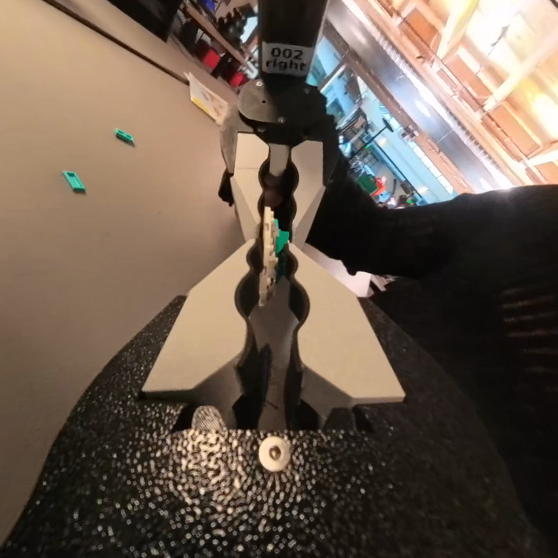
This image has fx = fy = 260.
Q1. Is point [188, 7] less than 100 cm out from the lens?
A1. No

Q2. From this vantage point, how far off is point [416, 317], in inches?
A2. 10.8 in

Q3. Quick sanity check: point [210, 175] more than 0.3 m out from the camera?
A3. Yes

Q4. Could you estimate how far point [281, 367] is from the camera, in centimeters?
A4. 23.4 cm

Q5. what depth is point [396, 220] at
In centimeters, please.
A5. 38.7 cm

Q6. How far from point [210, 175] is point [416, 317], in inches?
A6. 12.3 in

